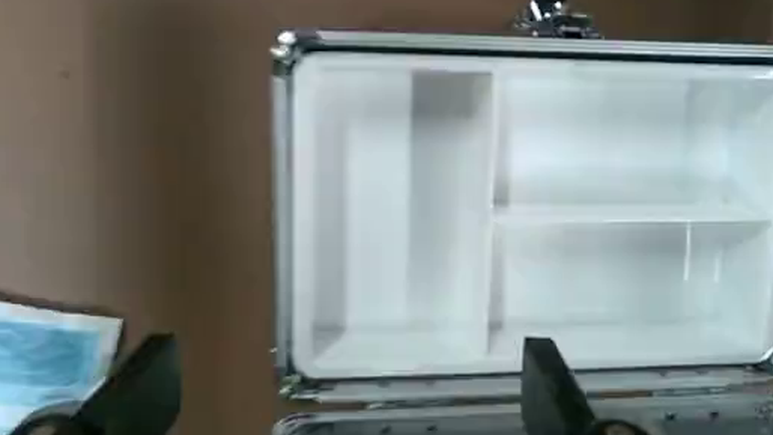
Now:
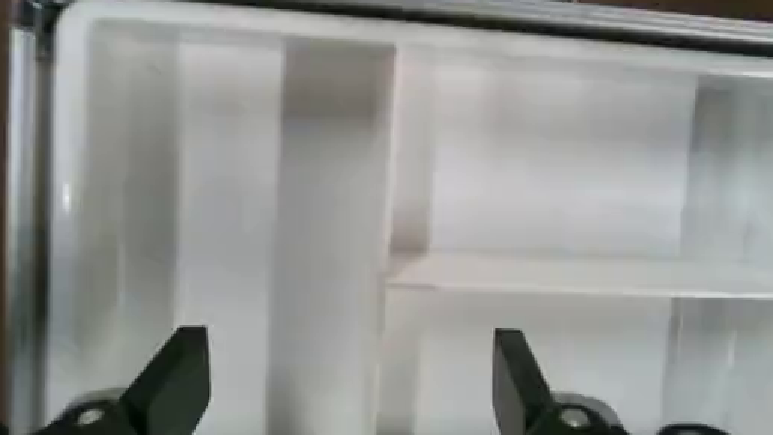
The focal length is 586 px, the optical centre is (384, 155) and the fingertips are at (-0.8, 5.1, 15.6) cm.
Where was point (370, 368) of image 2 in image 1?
[478, 282]
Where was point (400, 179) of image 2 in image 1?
[498, 157]
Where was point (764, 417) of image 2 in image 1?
[738, 302]
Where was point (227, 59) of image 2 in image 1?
[381, 84]
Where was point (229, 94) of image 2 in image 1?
[379, 103]
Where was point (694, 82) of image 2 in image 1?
[685, 82]
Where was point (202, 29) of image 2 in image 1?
[375, 69]
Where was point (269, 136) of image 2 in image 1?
[408, 131]
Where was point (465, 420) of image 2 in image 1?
[535, 315]
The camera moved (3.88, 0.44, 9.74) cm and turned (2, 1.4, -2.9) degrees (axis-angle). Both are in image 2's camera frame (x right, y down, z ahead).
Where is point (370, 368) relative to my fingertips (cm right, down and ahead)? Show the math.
Same point in image 1: (478, 282)
Lens distortion: small
With the camera's turn undone = (478, 282) rotated by (-2, -1.4, 2.9) degrees = (457, 307)
Parallax in x = 457 - 370 = 87 px
Pixels from centre = 457 - 384 = 73 px
Depth = (focal length * move right - pixels from centre * move ahead) / parallax = (586 * 3.88 - 73 * 9.74) / 87 = (2273.68 - 711.02) / 87 = 1562.66 / 87 = 18.0 cm
Right of the camera = (x - centre x) * depth / focal length = (370 - 384) * 18.0 / 586 = -0.4 cm
Down from the camera = (y - centre y) * depth / focal length = (368 - 155) * 18.0 / 586 = 6.5 cm
Offset = (right, down, depth) - fingertips = (-0.4, 6.5, 18.0) - (-0.8, 5.1, 15.6) = (0.4, 1.4, 2.4) cm
Would closing now pinch that exact spot? no
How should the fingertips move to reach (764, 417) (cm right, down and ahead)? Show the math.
Same point in image 1: (738, 302)
Lens distortion: small
With the camera's turn undone = (738, 302) rotated by (-2, -1.4, 2.9) degrees = (714, 339)
Parallax in y = 339 - 417 = -78 px
Pixels from centre = 339 - 155 = 184 px
Depth = (focal length * move down - pixels from centre * move ahead) / parallax = (586 * 0.44 - 184 * 9.74) / (-78) = (257.84 - 1792.16) / (-78) = -1534.32 / (-78) = 19.7 cm
Right of the camera ≈ 13.0 cm
Down from the camera ≈ 8.9 cm
Offset = (right, down, depth) - fingertips = (13.0, 8.9, 19.7) - (-0.8, 5.1, 15.6) = (13.8, 3.8, 4.1) cm
Would closing now pinch that exact spot? no
